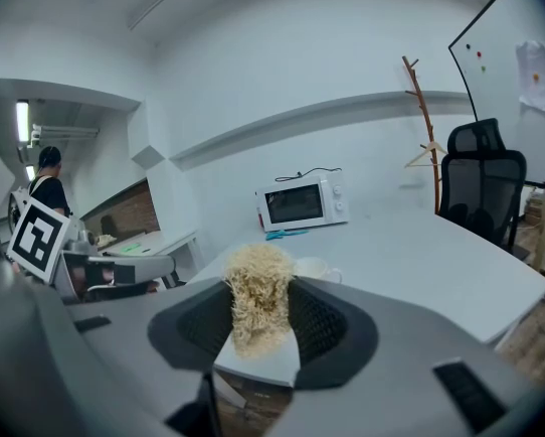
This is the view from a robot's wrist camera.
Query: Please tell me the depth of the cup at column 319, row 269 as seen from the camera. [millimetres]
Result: 302 mm
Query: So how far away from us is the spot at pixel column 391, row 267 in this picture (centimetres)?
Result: 34.7 cm
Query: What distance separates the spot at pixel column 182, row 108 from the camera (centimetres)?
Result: 103.9 cm
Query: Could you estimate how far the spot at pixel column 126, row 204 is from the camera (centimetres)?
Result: 172.6 cm
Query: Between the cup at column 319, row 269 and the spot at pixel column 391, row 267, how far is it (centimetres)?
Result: 22.8 cm
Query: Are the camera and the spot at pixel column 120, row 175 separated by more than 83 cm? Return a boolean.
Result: true
